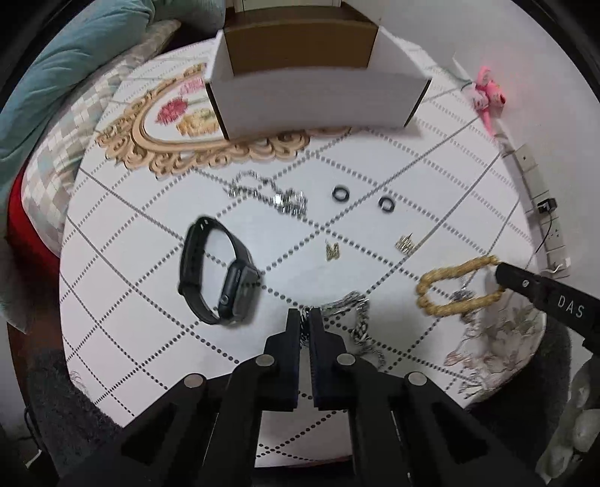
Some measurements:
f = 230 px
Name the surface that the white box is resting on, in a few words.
A white patterned tabletop
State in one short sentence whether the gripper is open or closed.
The gripper is closed, or very nearly so.
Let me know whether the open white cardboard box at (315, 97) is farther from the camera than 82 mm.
Yes
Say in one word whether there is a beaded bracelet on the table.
Yes
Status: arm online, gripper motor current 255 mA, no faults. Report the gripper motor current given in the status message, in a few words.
255 mA
